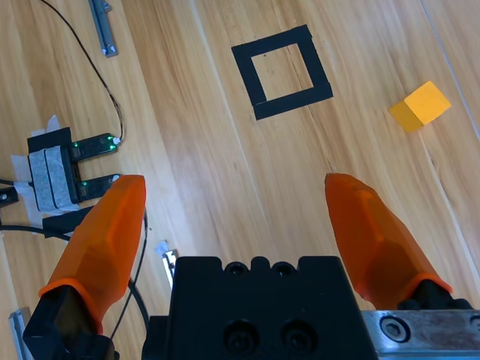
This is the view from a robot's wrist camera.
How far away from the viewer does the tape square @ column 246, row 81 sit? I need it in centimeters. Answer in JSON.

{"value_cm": 41.5}

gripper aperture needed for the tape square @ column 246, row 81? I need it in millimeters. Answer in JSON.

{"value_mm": 101}

